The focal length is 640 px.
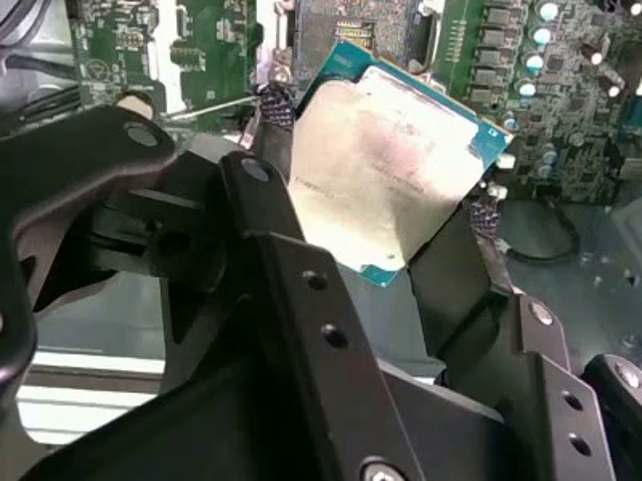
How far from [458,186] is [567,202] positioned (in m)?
0.253

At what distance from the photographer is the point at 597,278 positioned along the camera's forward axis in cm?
31.8

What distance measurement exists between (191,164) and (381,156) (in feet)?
0.152

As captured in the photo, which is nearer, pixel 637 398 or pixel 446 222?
pixel 637 398

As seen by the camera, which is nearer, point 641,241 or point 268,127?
point 268,127

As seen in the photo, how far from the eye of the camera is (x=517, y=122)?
0.341 m

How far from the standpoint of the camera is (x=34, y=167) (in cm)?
8.7

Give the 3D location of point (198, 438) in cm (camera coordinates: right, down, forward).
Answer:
(-1.3, 2.1, 6.8)

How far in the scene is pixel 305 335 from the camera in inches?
3.05

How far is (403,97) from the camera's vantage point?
0.457ft

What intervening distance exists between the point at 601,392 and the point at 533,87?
24.6 cm

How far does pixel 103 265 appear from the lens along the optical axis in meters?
0.106

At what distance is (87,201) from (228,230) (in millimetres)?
21

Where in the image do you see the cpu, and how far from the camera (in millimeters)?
(389, 170), 144 millimeters

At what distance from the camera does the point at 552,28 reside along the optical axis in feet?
1.019

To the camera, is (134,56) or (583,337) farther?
(134,56)

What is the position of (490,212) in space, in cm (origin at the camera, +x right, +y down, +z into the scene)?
(3.9, -0.7, 14.7)

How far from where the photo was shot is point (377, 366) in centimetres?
7.9
